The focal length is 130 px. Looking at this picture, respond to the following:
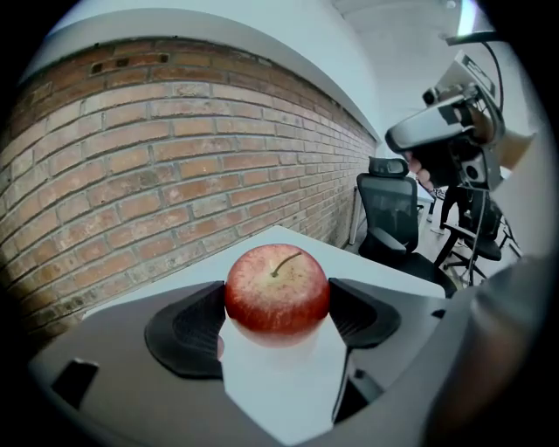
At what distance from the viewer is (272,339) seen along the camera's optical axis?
0.194 feet

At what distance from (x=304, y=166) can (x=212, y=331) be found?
26.73 inches

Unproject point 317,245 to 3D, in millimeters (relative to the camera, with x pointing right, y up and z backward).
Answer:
(124, -80, -409)

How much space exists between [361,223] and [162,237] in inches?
82.57

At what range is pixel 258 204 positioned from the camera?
1.591ft

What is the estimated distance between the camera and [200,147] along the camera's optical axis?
0.302 meters

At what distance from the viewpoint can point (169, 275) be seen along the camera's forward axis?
1.009ft

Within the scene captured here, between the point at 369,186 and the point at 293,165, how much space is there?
61.1cm

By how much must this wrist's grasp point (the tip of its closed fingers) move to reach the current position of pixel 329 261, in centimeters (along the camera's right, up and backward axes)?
(13.2, -5.8, -22.9)

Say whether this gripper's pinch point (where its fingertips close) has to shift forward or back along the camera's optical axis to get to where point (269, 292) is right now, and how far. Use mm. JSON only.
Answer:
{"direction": "back", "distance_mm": 48}

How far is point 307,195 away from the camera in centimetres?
69.8

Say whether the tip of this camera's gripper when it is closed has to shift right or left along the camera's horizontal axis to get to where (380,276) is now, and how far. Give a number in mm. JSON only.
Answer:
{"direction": "right", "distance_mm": 239}

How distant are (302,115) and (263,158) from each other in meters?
0.341

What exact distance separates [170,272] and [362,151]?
1.993m

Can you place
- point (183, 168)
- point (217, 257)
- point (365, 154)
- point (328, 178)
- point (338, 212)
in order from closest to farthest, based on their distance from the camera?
point (183, 168), point (217, 257), point (328, 178), point (338, 212), point (365, 154)

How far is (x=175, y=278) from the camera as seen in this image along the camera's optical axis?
302mm

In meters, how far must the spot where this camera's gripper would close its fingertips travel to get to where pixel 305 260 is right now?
0.044

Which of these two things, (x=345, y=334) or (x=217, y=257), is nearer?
(x=345, y=334)

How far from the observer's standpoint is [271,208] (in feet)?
1.752

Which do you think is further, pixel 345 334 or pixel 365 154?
pixel 365 154

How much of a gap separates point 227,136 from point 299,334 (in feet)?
1.508

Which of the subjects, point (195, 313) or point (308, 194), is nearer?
point (195, 313)

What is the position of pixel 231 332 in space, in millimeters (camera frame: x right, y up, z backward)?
(-88, -205, -192)

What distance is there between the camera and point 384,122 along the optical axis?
166.4 cm

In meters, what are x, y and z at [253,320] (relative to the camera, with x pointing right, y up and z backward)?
(-0.013, -0.053, -0.059)

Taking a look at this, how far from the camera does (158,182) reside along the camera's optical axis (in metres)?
0.252

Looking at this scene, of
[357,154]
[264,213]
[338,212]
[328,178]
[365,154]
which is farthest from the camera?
[365,154]
